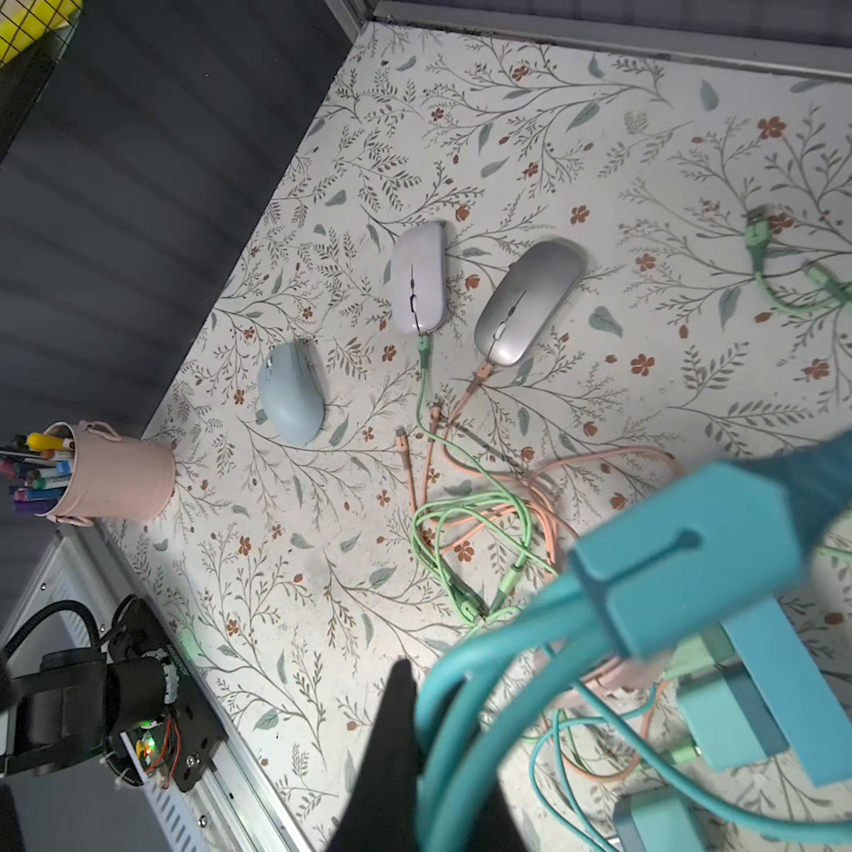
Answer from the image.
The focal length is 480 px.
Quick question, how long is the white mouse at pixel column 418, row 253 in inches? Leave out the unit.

4.1

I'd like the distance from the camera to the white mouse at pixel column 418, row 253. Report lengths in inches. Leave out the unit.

18.4

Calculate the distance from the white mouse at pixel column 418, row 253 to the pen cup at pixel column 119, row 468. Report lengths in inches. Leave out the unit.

15.5

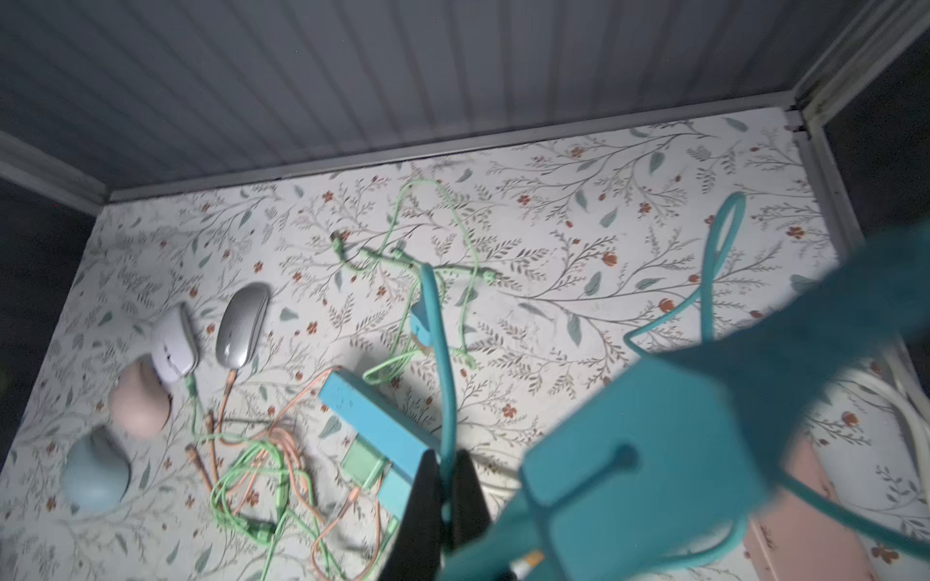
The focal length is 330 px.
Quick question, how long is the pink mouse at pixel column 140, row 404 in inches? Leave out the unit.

4.0

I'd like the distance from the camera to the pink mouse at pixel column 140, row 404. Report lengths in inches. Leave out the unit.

17.3

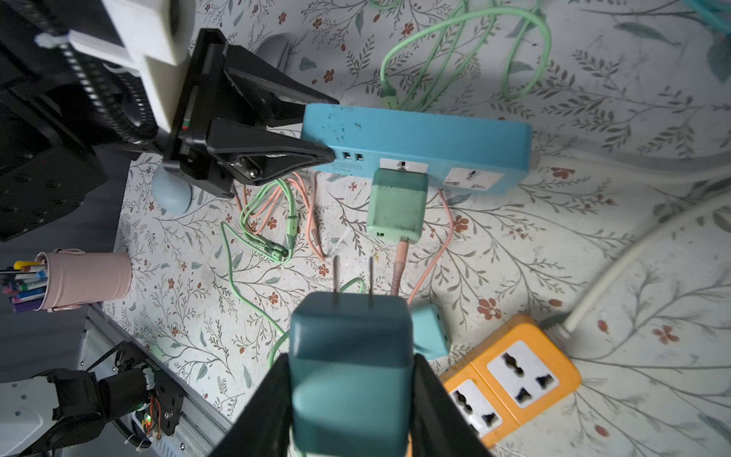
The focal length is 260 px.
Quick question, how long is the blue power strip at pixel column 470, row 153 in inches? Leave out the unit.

5.7

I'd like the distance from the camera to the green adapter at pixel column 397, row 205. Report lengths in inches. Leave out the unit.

6.7

